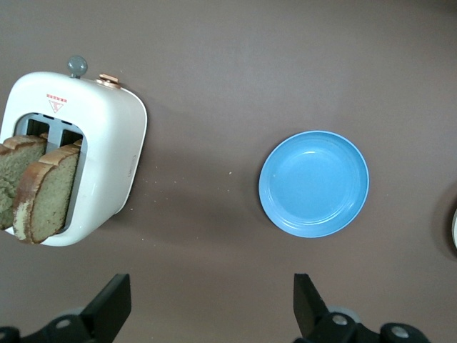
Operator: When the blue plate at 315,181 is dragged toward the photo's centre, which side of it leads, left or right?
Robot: Left.
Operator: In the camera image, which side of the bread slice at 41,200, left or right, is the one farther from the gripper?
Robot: Left.
